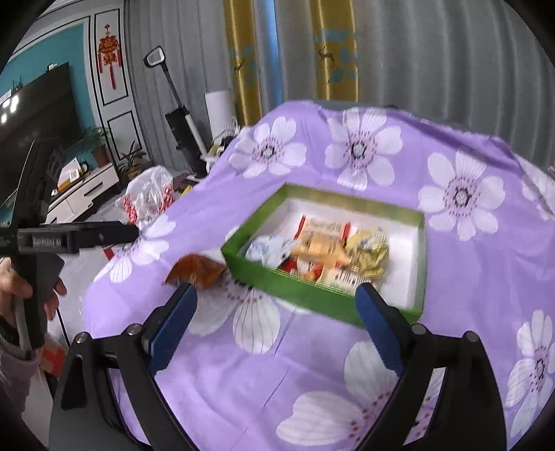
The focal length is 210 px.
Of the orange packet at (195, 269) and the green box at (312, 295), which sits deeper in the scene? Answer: The orange packet
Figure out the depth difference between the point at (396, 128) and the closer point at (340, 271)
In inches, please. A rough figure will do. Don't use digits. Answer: Six inches
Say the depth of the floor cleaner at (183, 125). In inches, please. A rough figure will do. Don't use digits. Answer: Forty-six inches
